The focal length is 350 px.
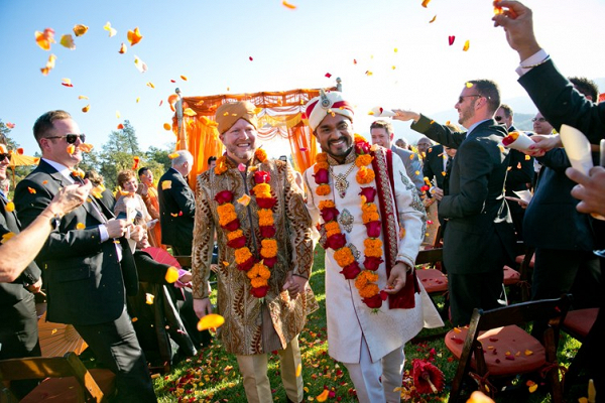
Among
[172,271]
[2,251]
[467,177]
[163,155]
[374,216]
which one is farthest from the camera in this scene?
[163,155]

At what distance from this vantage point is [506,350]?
2.61 m

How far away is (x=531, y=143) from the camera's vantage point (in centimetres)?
259

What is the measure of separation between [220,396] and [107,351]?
1344mm

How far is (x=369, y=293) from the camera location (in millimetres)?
2488

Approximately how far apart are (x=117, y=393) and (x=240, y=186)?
6.33ft

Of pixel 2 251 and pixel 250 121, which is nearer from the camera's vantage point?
pixel 2 251

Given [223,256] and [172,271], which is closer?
[223,256]

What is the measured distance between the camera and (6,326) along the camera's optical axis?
3023 millimetres

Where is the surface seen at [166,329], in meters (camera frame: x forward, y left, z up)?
(4.20, 1.62, -1.54)

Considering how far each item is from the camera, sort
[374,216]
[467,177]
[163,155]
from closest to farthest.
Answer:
[374,216], [467,177], [163,155]

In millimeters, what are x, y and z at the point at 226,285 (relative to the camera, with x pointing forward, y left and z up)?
(2738, 594, -657)

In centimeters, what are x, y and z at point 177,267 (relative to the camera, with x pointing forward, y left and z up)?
(422, 150, -79)

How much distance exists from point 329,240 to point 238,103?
129cm

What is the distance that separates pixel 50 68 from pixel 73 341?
289 cm

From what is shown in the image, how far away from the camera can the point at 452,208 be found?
3.24 metres

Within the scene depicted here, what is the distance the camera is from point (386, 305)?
2.57 m

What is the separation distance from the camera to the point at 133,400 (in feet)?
9.17

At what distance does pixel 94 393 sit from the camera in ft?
7.83

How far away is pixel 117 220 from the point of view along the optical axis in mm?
2748

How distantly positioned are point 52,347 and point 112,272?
1830mm

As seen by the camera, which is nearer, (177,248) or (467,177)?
(467,177)

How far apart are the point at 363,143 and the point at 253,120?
2.95 feet
